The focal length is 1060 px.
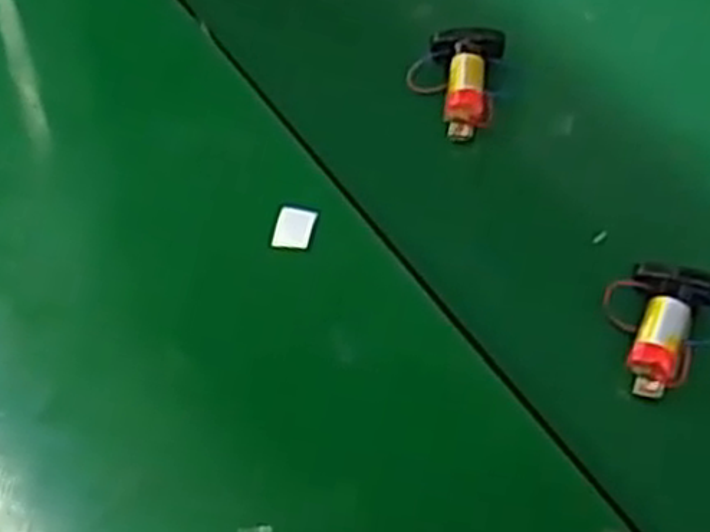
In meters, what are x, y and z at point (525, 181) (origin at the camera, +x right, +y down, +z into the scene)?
(0.074, -0.036, 0.463)

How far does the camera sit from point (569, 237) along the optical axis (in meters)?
0.446

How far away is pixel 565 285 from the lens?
17.27 inches

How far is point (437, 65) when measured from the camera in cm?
48.6

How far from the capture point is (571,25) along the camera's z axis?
506mm

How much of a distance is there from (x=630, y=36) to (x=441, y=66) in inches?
3.56

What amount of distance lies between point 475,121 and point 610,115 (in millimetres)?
60

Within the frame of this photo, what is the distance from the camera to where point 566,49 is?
499 millimetres

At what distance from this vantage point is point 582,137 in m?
0.466

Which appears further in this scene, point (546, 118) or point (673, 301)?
point (546, 118)

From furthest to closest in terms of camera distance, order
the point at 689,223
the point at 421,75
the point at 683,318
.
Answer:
the point at 421,75 > the point at 689,223 > the point at 683,318

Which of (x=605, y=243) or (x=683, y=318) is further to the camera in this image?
(x=605, y=243)

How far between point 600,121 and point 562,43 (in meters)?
0.052

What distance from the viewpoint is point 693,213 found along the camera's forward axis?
44.0cm

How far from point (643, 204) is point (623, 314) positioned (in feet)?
0.182

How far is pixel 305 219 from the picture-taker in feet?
1.462

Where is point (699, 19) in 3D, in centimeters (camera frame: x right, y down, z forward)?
(16.0, -11.4, 49.9)

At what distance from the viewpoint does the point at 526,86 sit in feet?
1.597

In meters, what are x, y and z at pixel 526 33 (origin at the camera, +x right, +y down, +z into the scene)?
(0.081, -0.110, 0.506)

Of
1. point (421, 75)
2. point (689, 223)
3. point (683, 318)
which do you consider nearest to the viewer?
point (683, 318)

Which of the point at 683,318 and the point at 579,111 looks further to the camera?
the point at 579,111

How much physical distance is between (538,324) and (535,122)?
0.096 metres
